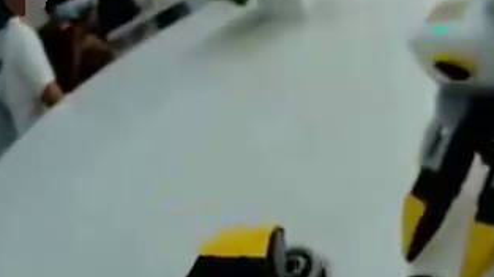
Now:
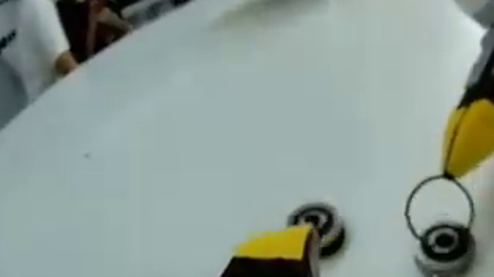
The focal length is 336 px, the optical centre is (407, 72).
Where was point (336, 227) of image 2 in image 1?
[315, 270]
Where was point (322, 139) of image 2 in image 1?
[301, 175]
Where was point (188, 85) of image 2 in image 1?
[169, 119]
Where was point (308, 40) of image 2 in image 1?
[286, 65]
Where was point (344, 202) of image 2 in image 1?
[323, 240]
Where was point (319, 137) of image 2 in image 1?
[298, 173]
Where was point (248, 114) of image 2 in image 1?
[228, 149]
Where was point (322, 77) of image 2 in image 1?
[300, 107]
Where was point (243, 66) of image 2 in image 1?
[223, 97]
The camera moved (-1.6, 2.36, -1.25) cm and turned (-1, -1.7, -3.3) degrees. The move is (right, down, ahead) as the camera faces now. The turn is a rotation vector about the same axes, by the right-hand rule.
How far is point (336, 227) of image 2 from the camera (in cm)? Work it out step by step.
In image 1: (315, 270)
Lens distortion: too large to triangulate
Depth by eye ≈ 21.2 cm
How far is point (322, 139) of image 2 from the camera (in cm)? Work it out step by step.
In image 1: (301, 175)
Lens distortion: too large to triangulate
Depth by eye ≈ 32.7 cm
